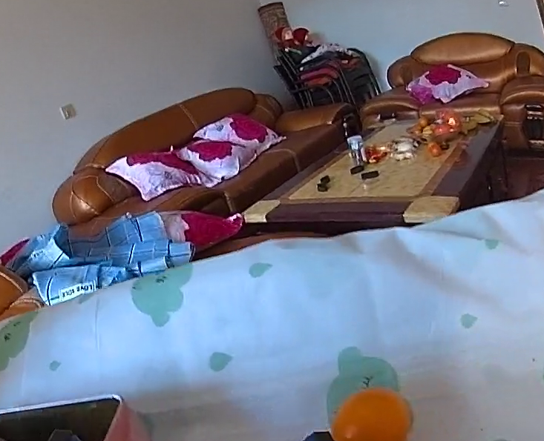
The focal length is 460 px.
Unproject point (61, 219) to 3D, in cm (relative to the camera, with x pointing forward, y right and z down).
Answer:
(247.1, -121.0, -4.3)

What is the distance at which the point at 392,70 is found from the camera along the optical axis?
144.40 inches

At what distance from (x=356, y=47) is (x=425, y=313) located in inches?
168.61

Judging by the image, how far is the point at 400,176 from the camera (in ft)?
5.162

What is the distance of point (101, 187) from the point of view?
2.404 meters

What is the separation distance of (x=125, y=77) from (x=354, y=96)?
1.868 m

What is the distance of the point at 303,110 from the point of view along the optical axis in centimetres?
356.6

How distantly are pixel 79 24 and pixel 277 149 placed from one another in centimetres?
161.2

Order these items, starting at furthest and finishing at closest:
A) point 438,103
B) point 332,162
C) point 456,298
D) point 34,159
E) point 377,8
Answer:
point 377,8, point 438,103, point 34,159, point 332,162, point 456,298

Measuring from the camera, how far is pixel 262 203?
1.732 metres

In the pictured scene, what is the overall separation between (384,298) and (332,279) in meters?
0.032

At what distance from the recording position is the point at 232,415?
234mm

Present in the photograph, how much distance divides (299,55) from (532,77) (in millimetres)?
1991

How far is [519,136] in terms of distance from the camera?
2697mm

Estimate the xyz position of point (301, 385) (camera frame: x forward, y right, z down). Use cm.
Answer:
(23.7, 1.8, 8.9)

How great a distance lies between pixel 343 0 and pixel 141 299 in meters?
4.329

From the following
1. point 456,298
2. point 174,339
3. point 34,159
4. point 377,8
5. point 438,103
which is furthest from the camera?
point 377,8

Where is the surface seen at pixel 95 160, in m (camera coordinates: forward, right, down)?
(2.577, -1.029, -0.390)

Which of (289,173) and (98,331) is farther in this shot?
(289,173)

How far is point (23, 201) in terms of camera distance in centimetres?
237.5

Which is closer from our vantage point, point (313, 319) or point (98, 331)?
point (313, 319)

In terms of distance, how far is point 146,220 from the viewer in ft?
4.993

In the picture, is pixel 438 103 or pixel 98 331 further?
pixel 438 103
